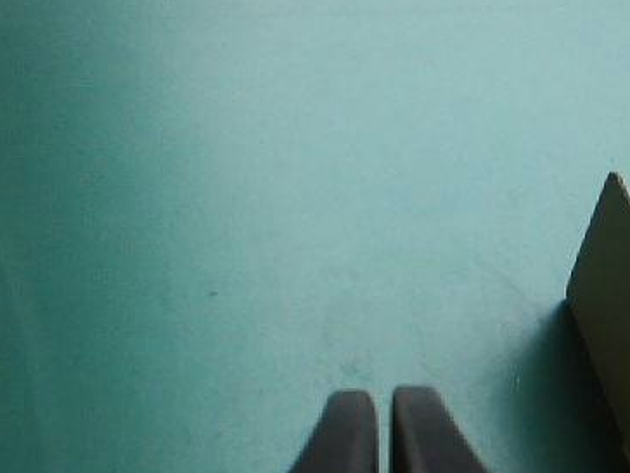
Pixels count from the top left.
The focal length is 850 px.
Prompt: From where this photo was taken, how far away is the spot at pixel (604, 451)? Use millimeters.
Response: Approximately 373 mm.

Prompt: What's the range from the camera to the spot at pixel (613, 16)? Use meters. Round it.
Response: That's 0.56 m.

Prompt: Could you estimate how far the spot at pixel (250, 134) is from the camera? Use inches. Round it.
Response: 19 in, roughly.

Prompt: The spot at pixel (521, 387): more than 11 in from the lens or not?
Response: yes

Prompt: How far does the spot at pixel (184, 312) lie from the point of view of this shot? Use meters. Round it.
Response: About 0.40 m from the camera.

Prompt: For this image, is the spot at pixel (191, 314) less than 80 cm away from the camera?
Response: yes

